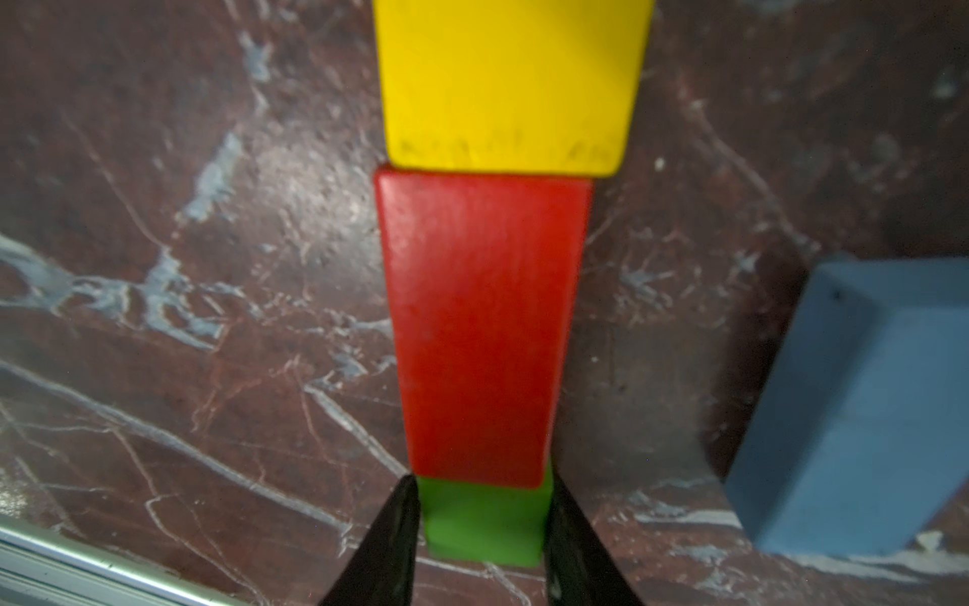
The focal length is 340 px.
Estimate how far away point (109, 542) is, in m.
0.137
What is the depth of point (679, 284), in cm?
6.5
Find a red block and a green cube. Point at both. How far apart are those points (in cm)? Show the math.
Red block: pixel (479, 325), depth ≈ 5.4 cm
Green cube: pixel (485, 525), depth ≈ 8.4 cm
Gap across the image ≈ 4.8 cm
Depth gap = 8.4 − 5.4 = 3.0 cm
Total distance = √(gap across the image² + depth gap²) = √(4.8² + 3.0²) = 5.7 cm
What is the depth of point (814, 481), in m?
0.065
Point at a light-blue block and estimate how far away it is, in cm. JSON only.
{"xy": [860, 409], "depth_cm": 5.7}
